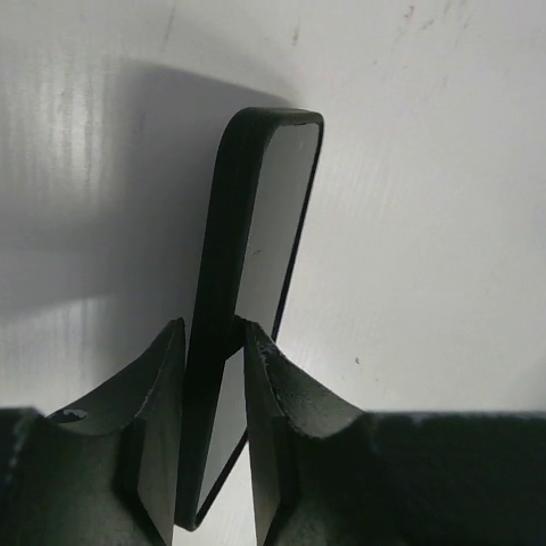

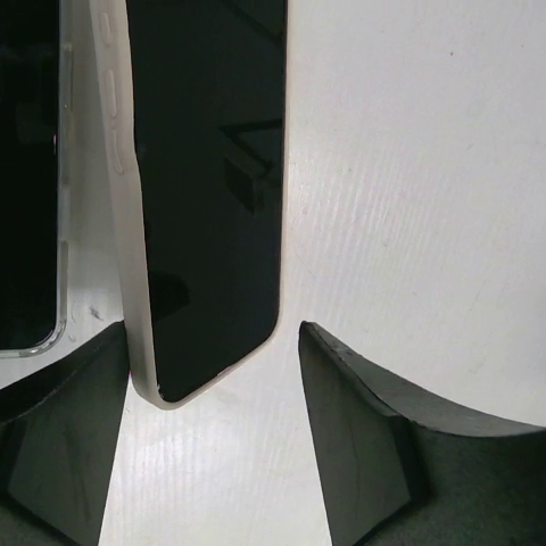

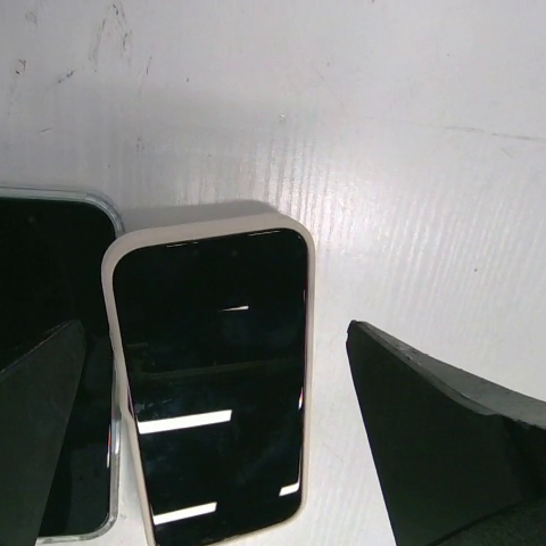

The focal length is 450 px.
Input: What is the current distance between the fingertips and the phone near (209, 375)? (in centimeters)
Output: Approximately 3.5 cm.
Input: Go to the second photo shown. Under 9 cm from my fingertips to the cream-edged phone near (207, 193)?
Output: yes
